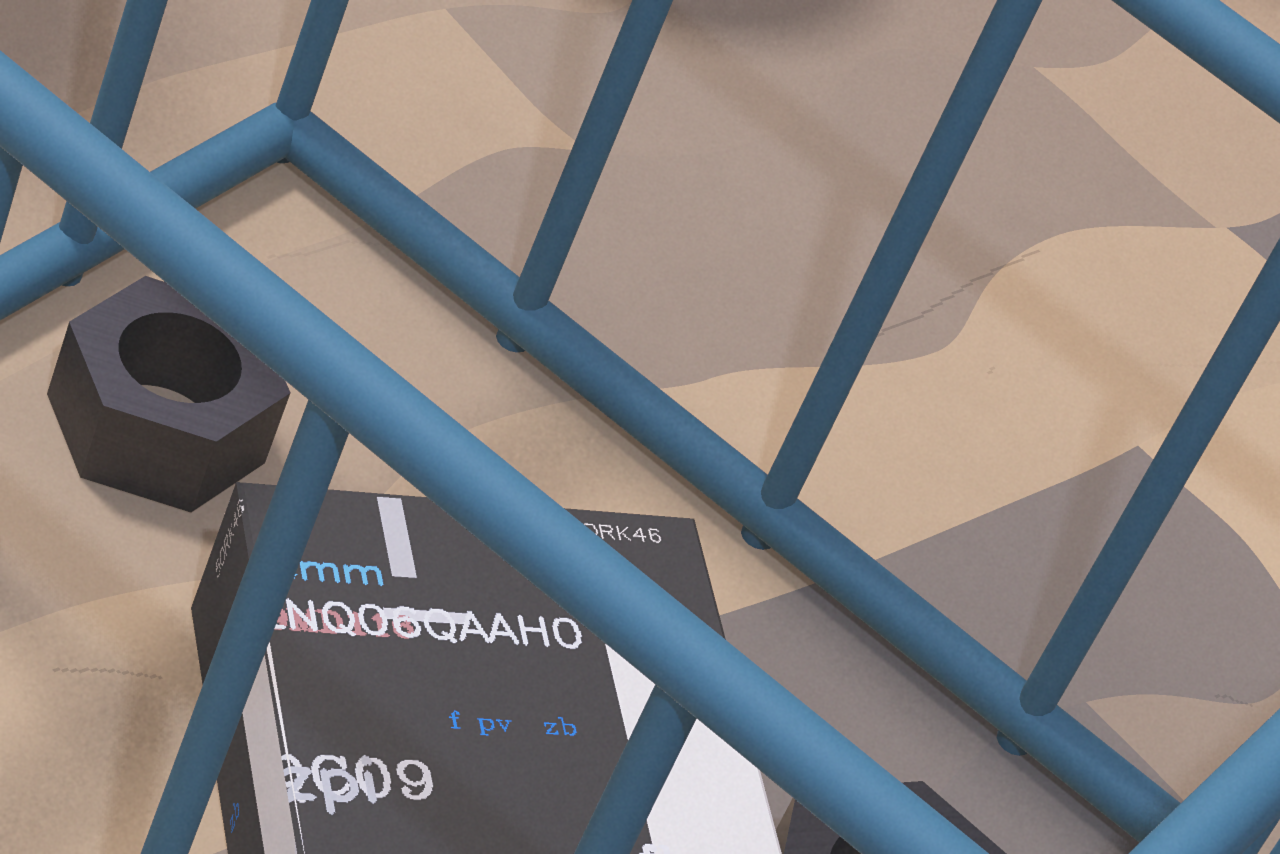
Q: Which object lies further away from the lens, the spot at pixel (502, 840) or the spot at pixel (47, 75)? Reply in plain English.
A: The spot at pixel (47, 75) is the farther one.
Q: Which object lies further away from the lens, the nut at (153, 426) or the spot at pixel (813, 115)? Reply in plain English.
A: The spot at pixel (813, 115) is the farther one.
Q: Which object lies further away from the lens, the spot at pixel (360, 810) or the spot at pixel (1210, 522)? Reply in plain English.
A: The spot at pixel (1210, 522) is the farther one.
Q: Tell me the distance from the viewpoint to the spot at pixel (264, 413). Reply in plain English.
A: Around 67.1 cm.
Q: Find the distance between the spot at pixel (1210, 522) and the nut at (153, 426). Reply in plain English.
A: Approximately 20.0 cm.
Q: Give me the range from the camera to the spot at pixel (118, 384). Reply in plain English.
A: Maybe 66.4 cm.
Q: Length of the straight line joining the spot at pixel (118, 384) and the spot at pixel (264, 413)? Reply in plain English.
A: Close to 2.4 cm.
